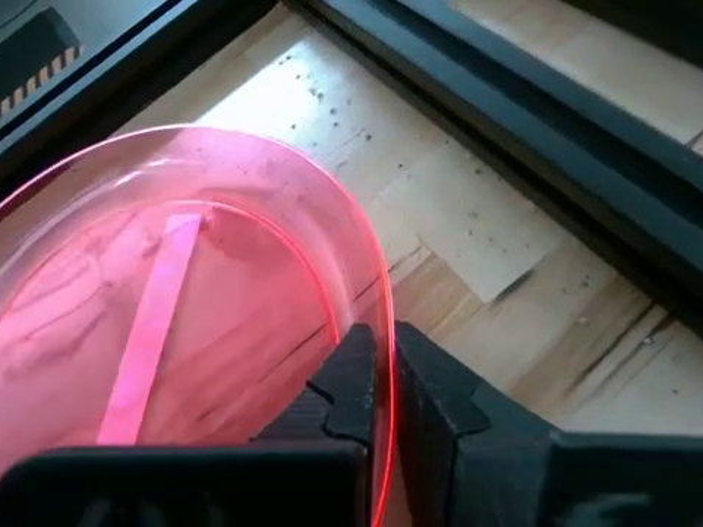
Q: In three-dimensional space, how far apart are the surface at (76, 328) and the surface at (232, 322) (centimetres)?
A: Roughly 5.0 centimetres
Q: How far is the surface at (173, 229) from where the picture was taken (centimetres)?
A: Roughly 14.6 centimetres
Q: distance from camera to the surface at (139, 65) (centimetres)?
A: Roughly 17.3 centimetres
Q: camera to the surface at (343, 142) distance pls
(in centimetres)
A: Roughly 14.9 centimetres
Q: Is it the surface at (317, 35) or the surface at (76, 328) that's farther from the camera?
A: The surface at (317, 35)
